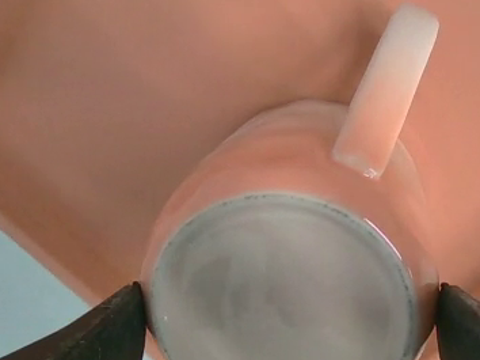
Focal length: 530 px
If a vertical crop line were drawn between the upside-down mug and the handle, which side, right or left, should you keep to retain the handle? right
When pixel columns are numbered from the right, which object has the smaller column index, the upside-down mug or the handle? the handle
